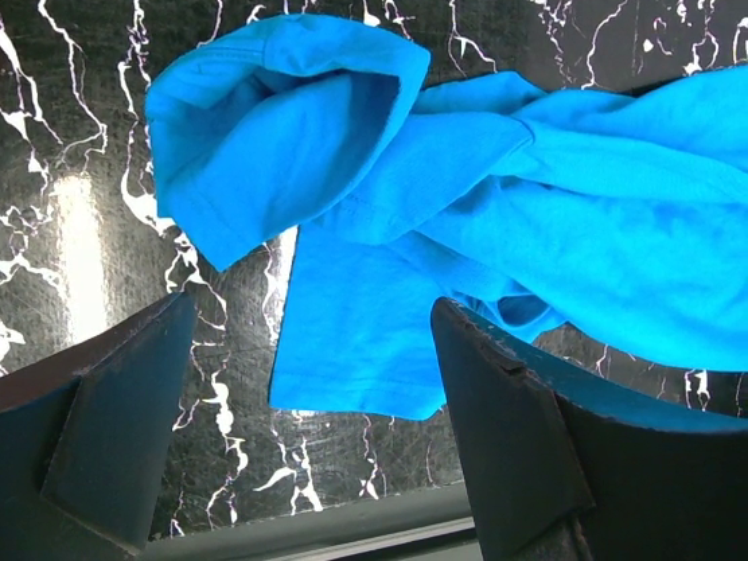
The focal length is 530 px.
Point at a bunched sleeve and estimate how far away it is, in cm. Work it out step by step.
Position in the image: (277, 144)
Edges: (155, 191), (410, 41)
Size in the image = √((410 − 155)² + (191 − 41)²) = 296 px
Real size ≈ 12.9 cm
Depth = focal length × real size ÷ size in the image = 530 × 12.9 ÷ 296 = 23.1 cm
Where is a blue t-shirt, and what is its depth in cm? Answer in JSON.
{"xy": [358, 346], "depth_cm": 28.4}
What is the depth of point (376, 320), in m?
0.283
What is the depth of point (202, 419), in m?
0.272
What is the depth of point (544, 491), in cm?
7.9
